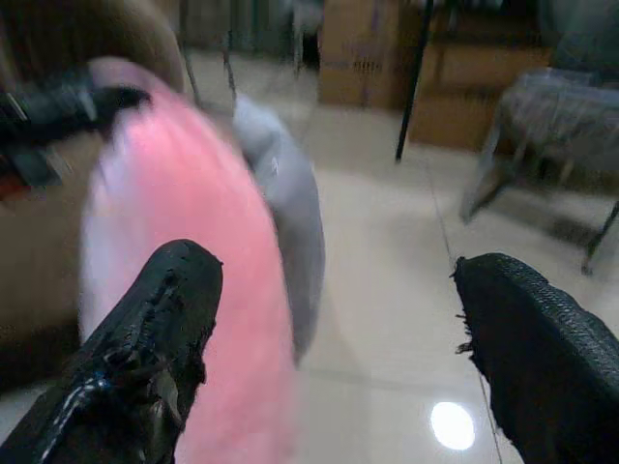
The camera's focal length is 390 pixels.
Q: please estimate depth for point (520, 113)
1. 316.8 cm
2. 145.1 cm
3. 98.2 cm
4. 214.4 cm
A: 3. 98.2 cm
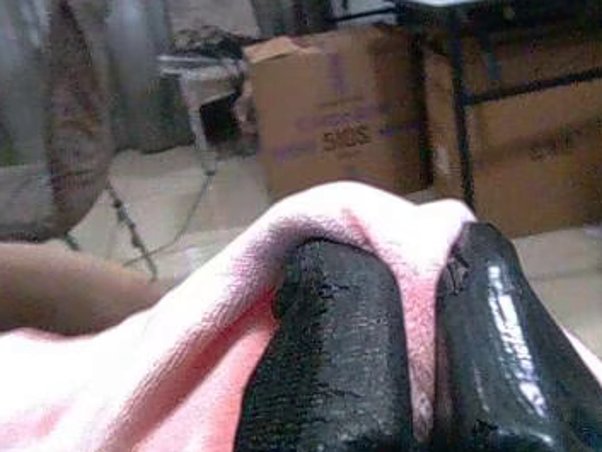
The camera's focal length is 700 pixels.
Q: please estimate depth for point (147, 377)
1. 6.5 cm
2. 10.1 cm
A: 2. 10.1 cm
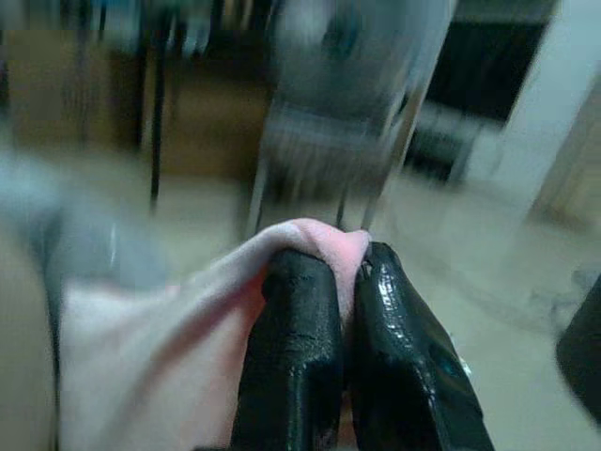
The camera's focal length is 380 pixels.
Q: please estimate depth for point (333, 428)
1. 3.4 cm
2. 6.3 cm
A: 2. 6.3 cm
